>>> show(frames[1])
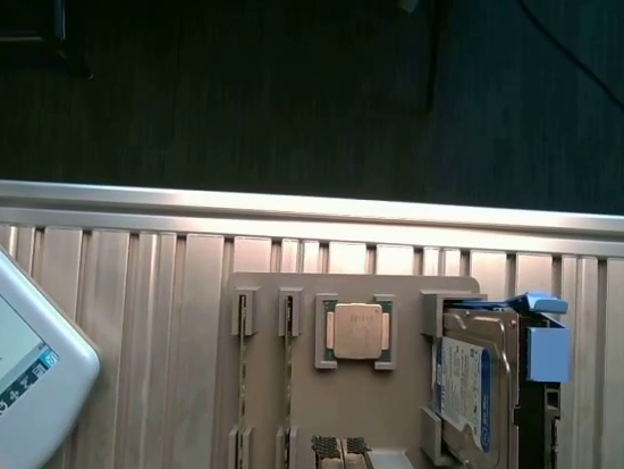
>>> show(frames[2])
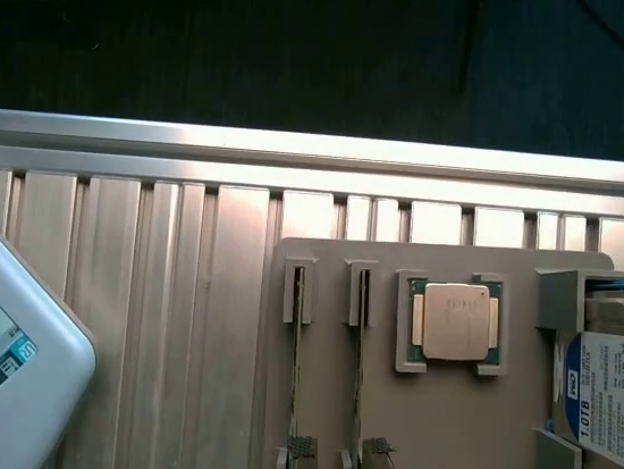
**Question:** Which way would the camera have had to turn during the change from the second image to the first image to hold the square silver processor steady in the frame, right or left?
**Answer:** left

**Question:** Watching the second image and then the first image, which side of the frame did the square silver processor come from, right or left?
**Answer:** right

